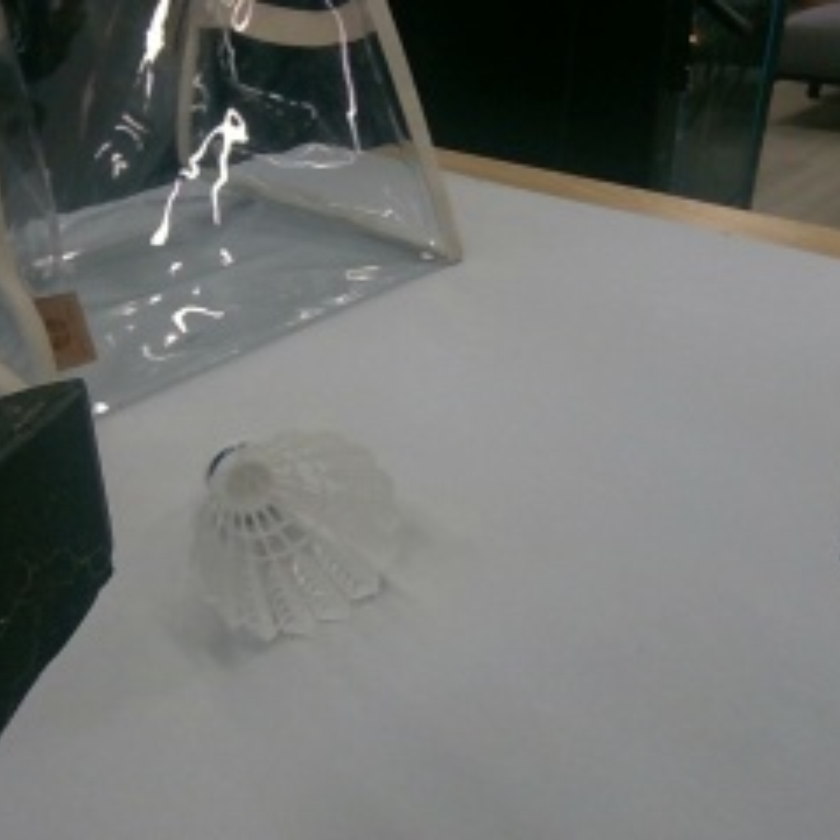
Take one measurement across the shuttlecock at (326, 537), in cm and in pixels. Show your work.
Actual size ≈ 7.3 cm
Edges: (194, 537), (400, 537)
Size in pixels = 400 - 194 = 206 px
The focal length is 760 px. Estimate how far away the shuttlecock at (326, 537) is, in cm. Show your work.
Depth = focal length × actual size / size in pixels = 760 × 7.3 / 206 = 26.9 cm
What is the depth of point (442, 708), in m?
0.207
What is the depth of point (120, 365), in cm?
37.3
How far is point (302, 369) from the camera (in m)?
0.362
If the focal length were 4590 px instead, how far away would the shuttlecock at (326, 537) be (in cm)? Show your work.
Depth = focal length × actual size / size in pixels = 4590 × 7.3 / 206 = 162.7 cm
